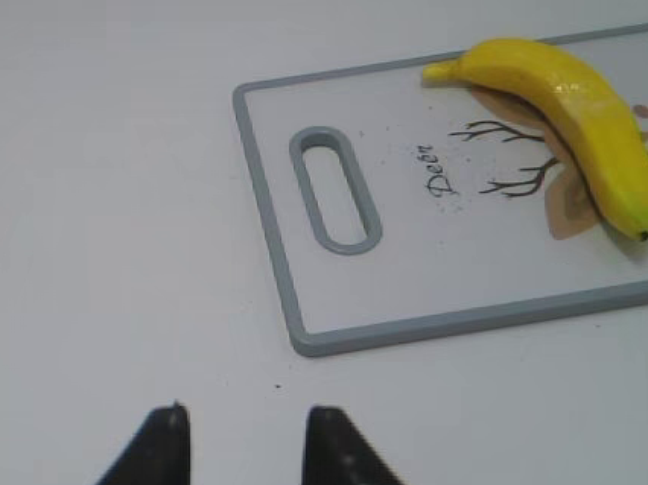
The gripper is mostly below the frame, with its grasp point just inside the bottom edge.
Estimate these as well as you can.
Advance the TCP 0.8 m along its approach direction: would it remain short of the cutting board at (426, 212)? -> No.
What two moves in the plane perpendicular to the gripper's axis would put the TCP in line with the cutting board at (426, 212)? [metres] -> Right by 0.112 m and down by 0.053 m.
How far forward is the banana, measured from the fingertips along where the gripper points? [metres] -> 0.352 m.
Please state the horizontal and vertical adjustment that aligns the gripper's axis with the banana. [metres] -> Right by 0.205 m and up by 0.002 m.
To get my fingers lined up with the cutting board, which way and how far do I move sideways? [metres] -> Right by 0.112 m.
